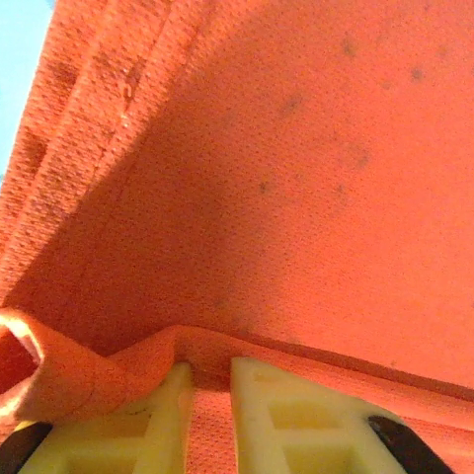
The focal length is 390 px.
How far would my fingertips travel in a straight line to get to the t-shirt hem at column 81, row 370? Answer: 1.6 inches
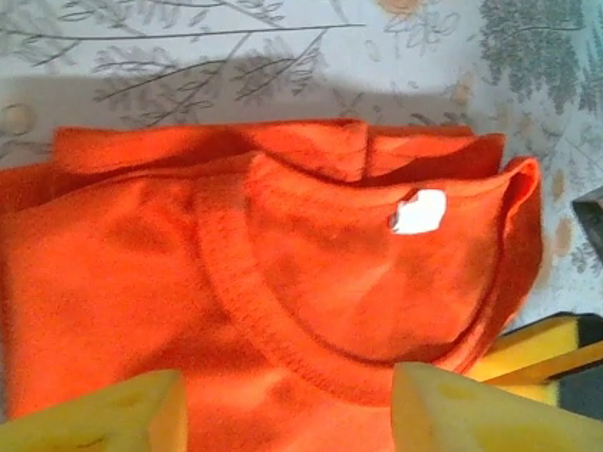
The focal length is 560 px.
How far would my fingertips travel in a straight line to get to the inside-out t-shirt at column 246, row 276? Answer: 2.6 inches
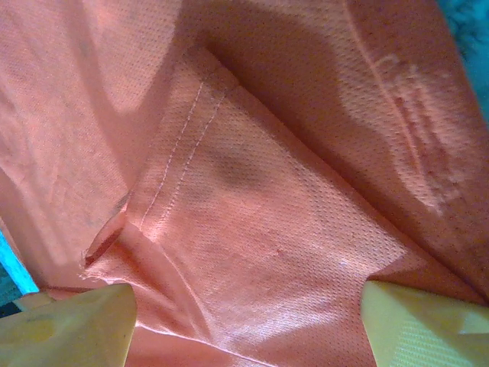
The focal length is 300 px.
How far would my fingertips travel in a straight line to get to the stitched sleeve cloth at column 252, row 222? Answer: 0.9 inches
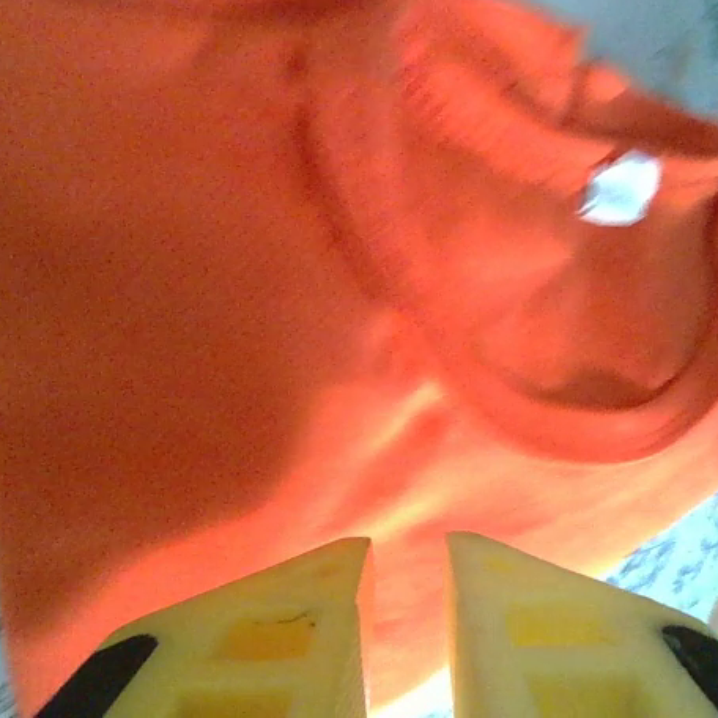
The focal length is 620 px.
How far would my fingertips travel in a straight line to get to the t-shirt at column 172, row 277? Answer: 2.3 inches
